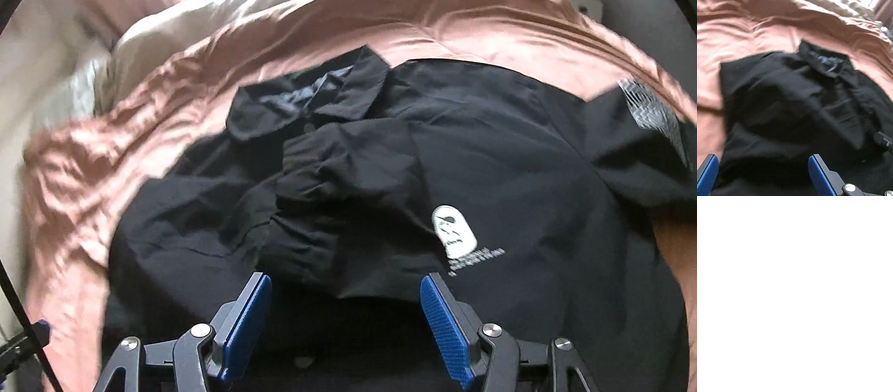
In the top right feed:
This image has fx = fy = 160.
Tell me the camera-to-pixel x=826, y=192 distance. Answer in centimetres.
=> around 7.9 centimeters
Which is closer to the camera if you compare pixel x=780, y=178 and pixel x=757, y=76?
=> pixel x=780, y=178
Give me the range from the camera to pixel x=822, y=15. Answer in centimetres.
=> around 54.7 centimeters
